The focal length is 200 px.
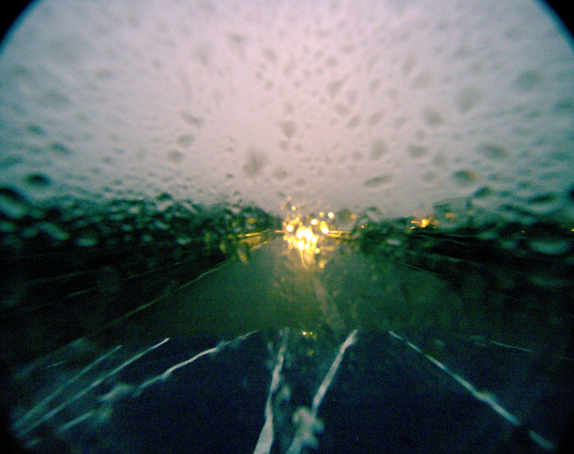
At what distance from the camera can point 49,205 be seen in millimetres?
62474

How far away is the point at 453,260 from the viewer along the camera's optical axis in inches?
263

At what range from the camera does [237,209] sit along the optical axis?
1523 inches

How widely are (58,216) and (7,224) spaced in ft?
42.6

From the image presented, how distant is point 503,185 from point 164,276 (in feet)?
89.6

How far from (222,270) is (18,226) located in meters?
78.6

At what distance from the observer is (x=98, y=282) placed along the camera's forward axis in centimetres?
398

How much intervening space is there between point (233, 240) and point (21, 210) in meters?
79.2

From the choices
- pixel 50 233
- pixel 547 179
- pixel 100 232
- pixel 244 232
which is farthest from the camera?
pixel 100 232

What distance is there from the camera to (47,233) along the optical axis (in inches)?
2266

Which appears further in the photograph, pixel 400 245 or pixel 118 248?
pixel 118 248

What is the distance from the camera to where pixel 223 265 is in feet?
31.5

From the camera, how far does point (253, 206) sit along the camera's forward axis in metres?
39.9

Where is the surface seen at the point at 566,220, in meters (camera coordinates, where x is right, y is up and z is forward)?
(98.44, 3.09, 71.23)

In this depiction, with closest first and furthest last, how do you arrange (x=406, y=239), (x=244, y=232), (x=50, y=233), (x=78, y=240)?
(x=406, y=239)
(x=244, y=232)
(x=50, y=233)
(x=78, y=240)

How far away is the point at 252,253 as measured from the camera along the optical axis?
14272 millimetres

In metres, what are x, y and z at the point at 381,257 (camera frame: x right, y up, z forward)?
(4.92, -1.51, 10.61)

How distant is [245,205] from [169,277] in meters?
35.9

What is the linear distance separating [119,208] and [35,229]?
21.1 meters

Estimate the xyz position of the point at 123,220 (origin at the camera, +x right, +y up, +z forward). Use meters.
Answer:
(-60.53, 3.06, 74.21)

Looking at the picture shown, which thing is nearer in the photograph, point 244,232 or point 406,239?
point 406,239

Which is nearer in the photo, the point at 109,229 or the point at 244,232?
the point at 244,232

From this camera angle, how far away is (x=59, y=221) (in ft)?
206
